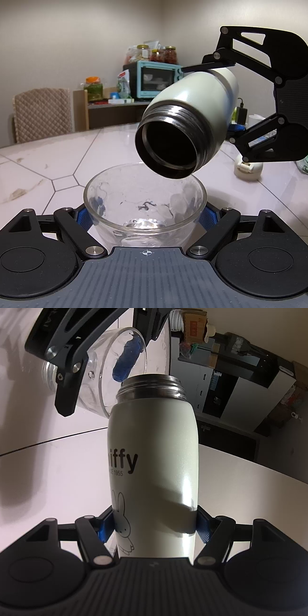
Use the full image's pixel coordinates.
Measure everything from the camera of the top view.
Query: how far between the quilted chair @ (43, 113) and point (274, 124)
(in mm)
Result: ~1242 mm
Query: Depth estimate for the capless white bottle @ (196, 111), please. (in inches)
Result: Depth: 4.7 in.
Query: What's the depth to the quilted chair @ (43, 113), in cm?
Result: The depth is 100.7 cm.
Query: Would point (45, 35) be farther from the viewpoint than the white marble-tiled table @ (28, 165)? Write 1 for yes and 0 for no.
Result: 1
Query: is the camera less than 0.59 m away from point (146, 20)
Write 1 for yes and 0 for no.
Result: 0
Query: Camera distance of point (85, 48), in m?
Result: It's 1.148 m away.
